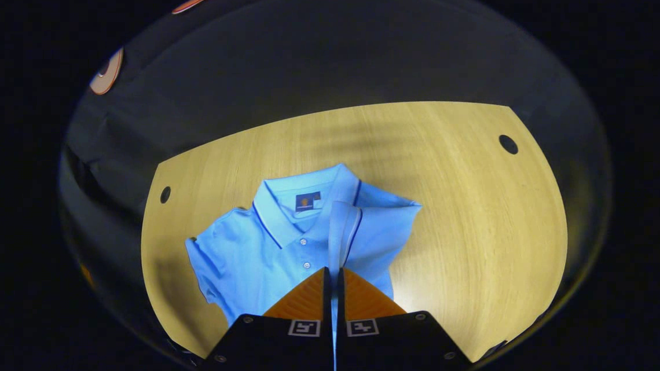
The range from the camera to the shirt at (282,248) is 10 in.
The range from the camera to pixel (239,154) is 14 in.
The depth at pixel (187,211) is 13 in.
